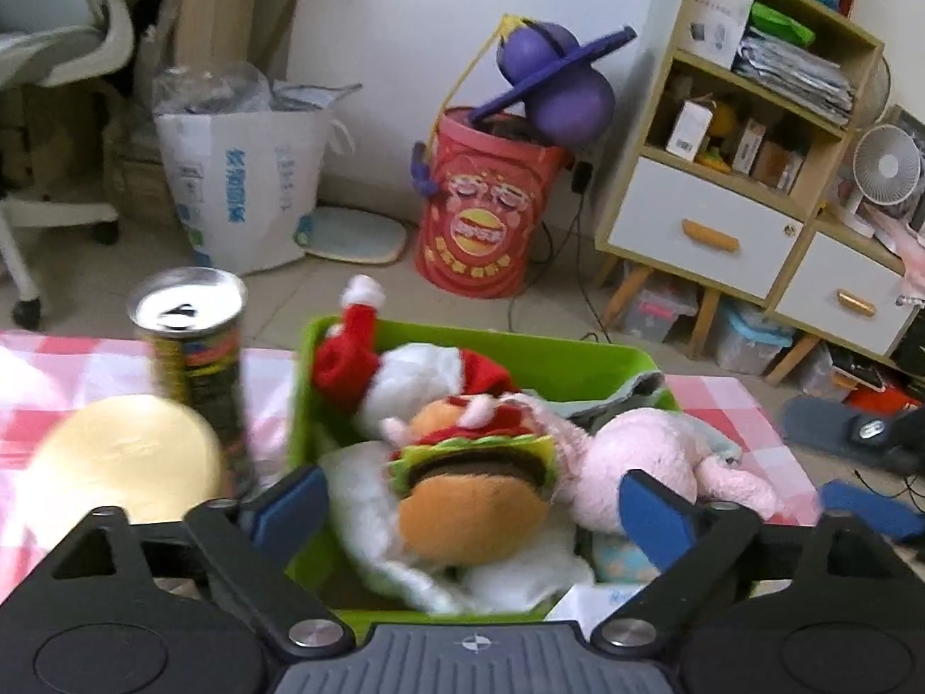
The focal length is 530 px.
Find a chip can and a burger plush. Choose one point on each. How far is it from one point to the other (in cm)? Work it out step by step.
Chip can: pixel (197, 364), depth: about 20.9 cm
Burger plush: pixel (477, 493), depth: about 20.7 cm
Difference in the image plane: about 13.2 cm
Depth difference = 20.9 - 20.7 = 0.2 cm
Straight-line distance = sqrt(difference in the image plane^2 + depth difference^2) = sqrt(13.2^2 + 0.2^2) = 13.2 cm
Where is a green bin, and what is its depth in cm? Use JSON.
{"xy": [548, 357], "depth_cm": 36.9}
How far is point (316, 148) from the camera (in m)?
0.940
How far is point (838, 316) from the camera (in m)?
0.932
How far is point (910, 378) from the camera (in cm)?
98.7
